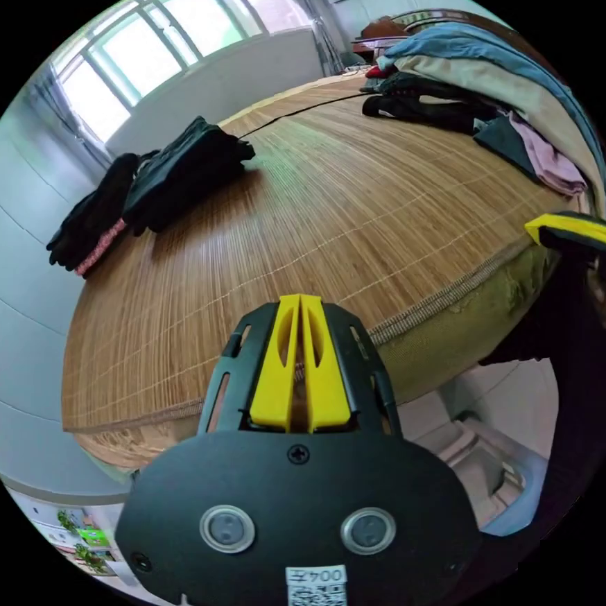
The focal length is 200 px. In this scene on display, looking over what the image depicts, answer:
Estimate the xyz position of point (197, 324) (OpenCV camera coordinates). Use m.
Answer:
(-0.152, 0.031, 0.256)

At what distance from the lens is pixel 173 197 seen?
15.62 inches

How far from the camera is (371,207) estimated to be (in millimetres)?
246

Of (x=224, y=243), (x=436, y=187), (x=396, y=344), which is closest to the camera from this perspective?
(x=396, y=344)

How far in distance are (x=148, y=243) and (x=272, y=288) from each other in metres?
0.529

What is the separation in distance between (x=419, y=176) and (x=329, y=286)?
9.85 inches

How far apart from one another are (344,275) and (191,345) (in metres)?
0.224

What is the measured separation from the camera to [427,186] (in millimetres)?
234

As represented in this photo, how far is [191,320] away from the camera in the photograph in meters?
0.264

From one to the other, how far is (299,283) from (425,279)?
14.0 centimetres

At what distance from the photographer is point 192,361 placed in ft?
0.759

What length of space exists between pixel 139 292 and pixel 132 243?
36.7 cm

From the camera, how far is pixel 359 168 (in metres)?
0.297

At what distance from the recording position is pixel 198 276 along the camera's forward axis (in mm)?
300

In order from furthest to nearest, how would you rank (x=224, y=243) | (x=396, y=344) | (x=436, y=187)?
(x=224, y=243), (x=436, y=187), (x=396, y=344)

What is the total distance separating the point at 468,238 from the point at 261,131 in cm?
80.3

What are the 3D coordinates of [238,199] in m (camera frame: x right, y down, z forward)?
(-0.138, -0.223, 0.372)

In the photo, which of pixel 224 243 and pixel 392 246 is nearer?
pixel 392 246

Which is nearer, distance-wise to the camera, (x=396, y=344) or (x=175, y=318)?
(x=396, y=344)

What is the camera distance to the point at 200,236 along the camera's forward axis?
1.174 ft

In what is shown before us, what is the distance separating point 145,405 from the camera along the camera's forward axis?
0.742 feet

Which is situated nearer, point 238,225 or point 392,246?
point 392,246

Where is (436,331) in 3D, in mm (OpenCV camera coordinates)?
(128, 27, 161)
